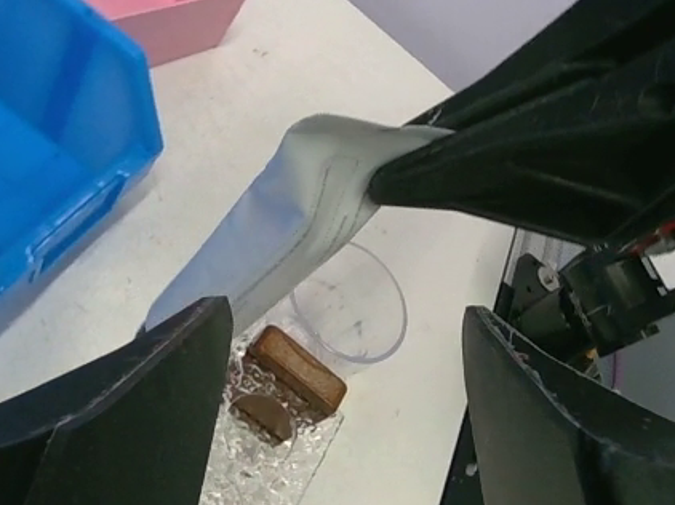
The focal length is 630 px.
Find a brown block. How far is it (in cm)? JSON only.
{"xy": [277, 352], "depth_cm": 34.1}
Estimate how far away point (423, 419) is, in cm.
48.4
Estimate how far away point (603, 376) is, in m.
0.644
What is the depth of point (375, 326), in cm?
40.9
